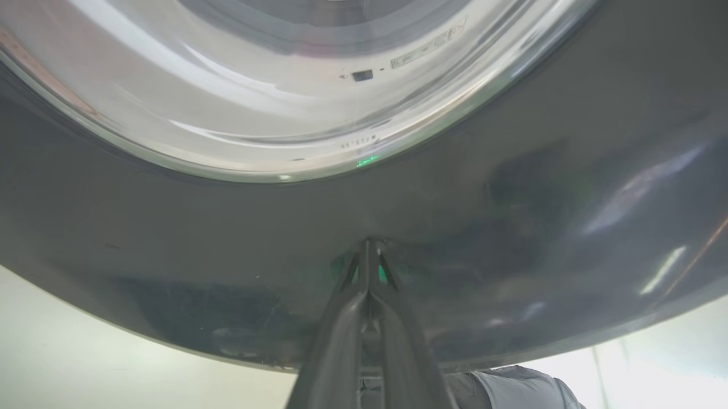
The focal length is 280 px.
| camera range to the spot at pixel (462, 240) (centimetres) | 12.2 |
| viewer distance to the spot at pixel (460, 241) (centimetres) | 12.2 |
